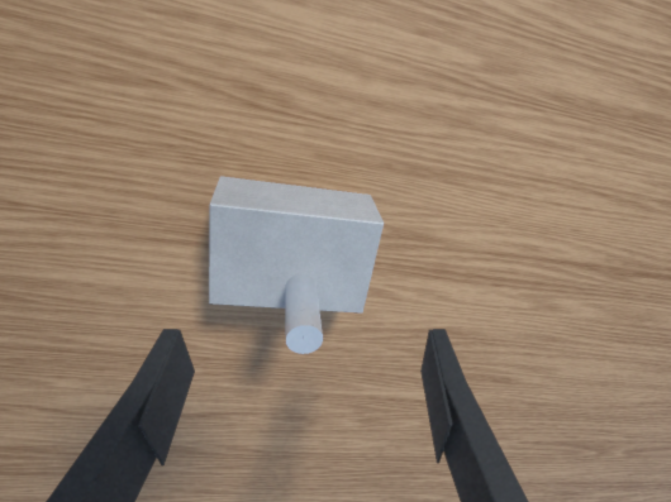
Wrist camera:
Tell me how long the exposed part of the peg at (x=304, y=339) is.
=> 0.034m
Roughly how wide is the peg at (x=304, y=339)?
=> 0.013m
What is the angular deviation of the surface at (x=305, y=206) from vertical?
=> 0 degrees
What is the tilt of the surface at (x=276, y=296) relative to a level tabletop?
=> 0 degrees
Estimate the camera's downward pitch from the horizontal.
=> 61 degrees
